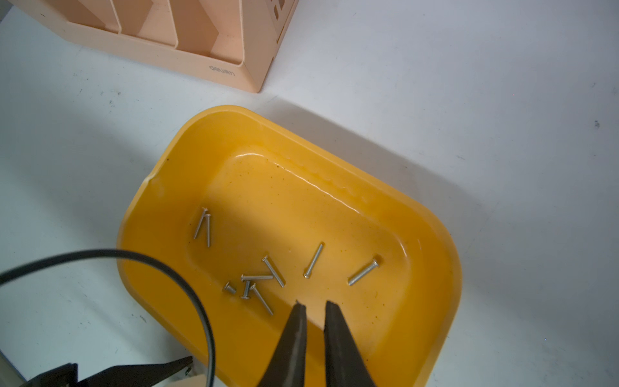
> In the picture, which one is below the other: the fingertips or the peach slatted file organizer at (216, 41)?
the fingertips
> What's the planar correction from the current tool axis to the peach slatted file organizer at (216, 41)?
left by 5 inches, up by 5 inches
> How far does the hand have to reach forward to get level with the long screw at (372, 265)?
approx. 4 inches
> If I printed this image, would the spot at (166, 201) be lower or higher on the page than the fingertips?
higher
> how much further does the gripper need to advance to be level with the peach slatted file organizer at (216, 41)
approx. 10 inches
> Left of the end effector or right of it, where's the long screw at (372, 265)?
right
